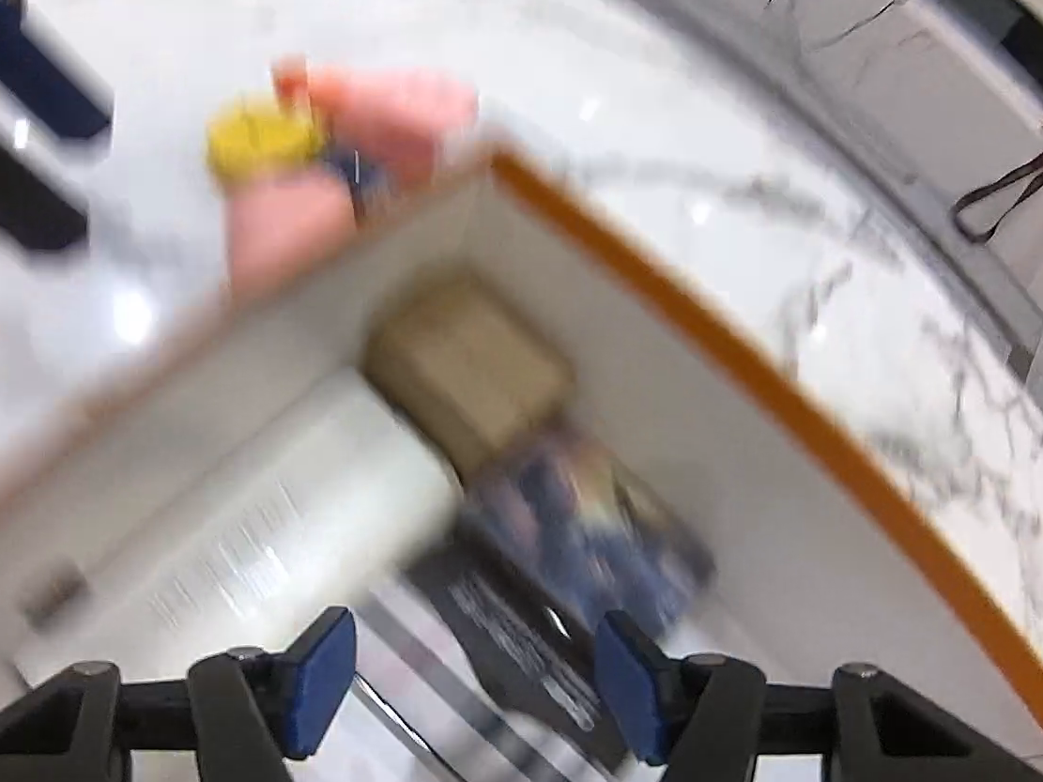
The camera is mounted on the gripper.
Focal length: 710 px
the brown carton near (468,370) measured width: 6.0 centimeters
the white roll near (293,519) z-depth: 21.8 centimeters
